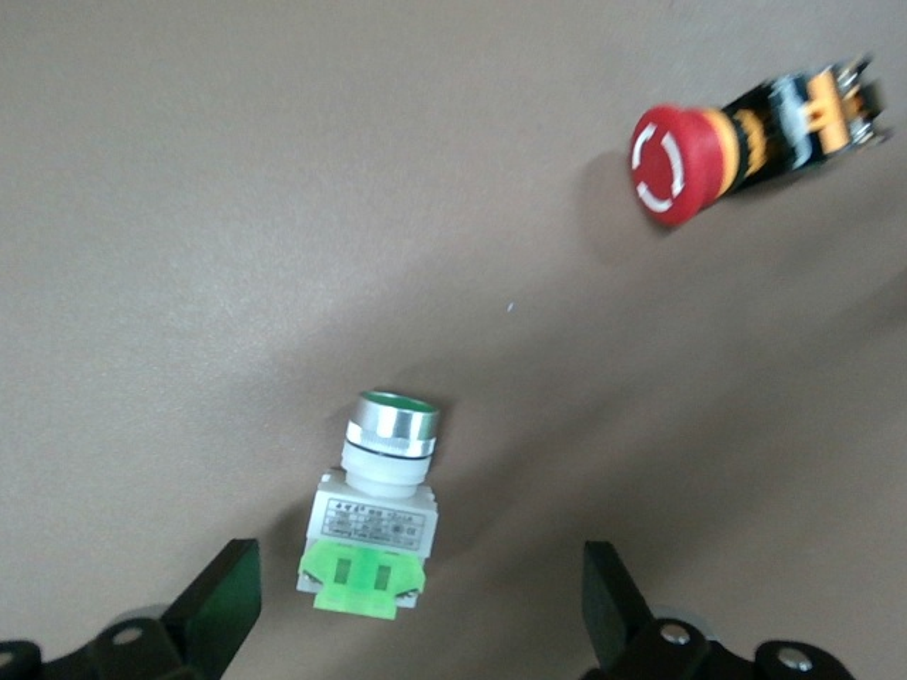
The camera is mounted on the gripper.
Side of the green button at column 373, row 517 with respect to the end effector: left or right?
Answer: Left.
